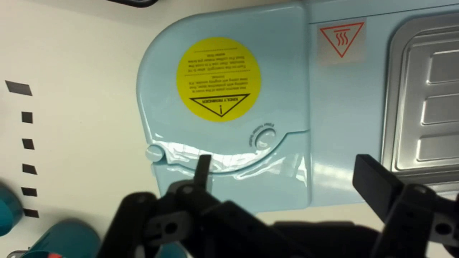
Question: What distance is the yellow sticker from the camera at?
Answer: 0.198 meters.

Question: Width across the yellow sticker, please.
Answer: 0.064 meters.

